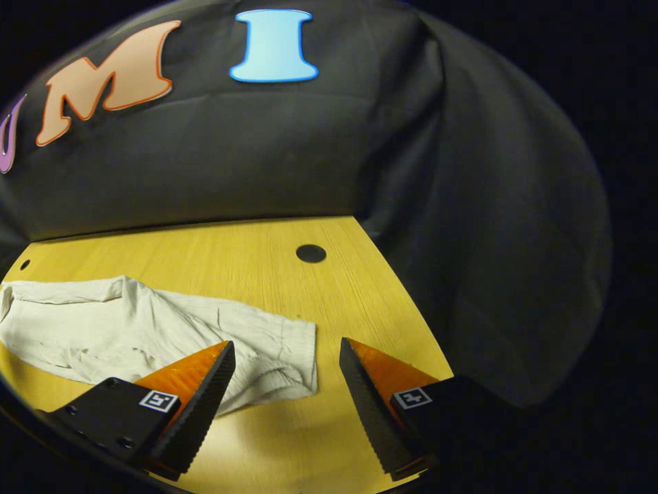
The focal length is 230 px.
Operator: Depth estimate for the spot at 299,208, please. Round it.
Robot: 46 cm from the camera.
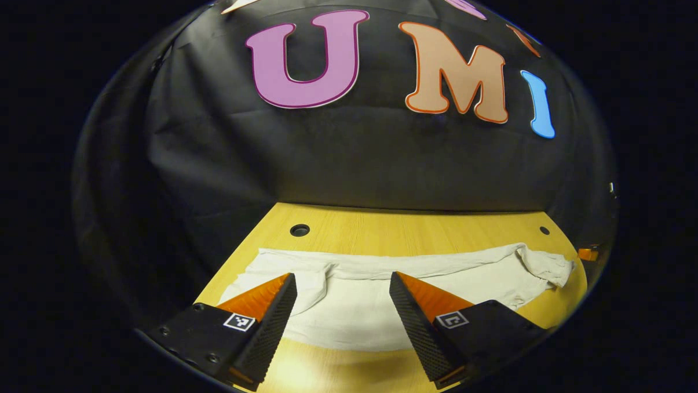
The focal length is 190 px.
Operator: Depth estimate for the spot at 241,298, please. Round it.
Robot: 9 cm from the camera.
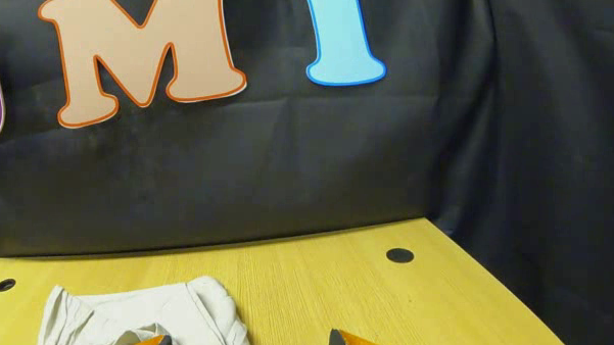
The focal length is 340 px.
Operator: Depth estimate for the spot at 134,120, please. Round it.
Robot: 52 cm from the camera.
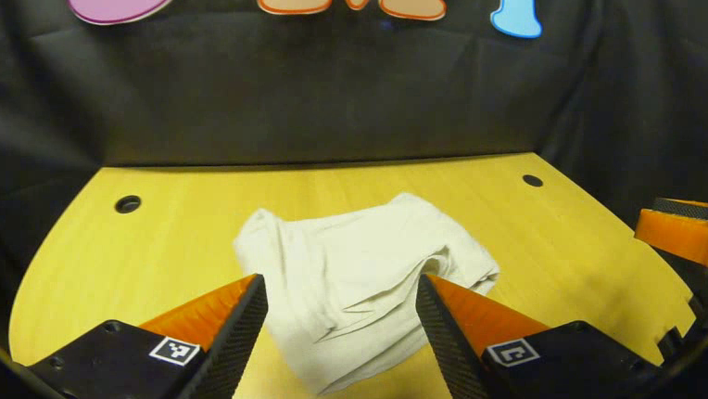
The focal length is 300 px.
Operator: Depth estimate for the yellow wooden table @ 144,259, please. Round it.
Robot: 31 cm from the camera.
